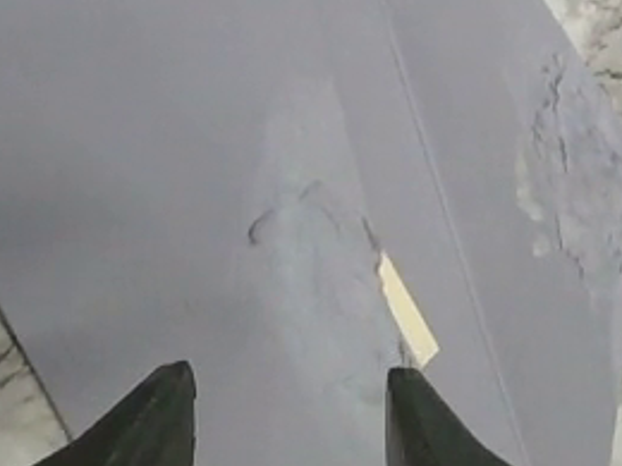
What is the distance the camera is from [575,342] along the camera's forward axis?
11.25 inches

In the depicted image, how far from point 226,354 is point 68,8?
0.271 feet

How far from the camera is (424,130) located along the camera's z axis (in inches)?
9.50

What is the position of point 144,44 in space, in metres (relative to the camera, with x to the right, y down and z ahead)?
(-0.034, -0.039, 0.195)

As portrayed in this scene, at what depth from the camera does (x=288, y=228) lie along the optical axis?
0.22 m

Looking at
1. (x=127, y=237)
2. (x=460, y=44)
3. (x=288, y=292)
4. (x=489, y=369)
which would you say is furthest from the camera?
(x=489, y=369)

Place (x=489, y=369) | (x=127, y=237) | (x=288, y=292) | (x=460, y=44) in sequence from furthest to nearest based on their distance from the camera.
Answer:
(x=489, y=369) → (x=460, y=44) → (x=288, y=292) → (x=127, y=237)

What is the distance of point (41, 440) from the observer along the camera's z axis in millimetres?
194

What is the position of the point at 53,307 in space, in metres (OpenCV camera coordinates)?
(-0.052, 0.015, 0.191)

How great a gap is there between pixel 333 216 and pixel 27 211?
0.07m

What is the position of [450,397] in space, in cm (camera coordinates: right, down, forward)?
(3.9, 4.6, 25.8)

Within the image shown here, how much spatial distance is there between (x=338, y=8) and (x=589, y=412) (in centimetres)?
15.5

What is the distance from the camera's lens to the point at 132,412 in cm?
12.0

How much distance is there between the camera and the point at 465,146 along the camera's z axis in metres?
0.25

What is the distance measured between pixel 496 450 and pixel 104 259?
0.14 metres

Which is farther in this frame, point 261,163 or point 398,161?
point 398,161

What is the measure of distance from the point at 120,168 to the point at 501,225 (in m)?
0.11

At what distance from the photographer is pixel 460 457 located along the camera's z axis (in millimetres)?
103

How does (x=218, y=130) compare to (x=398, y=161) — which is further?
(x=398, y=161)

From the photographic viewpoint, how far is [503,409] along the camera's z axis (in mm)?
271

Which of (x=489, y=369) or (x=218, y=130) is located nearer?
(x=218, y=130)

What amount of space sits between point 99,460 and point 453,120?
0.17 m

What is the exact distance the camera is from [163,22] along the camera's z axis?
0.647ft
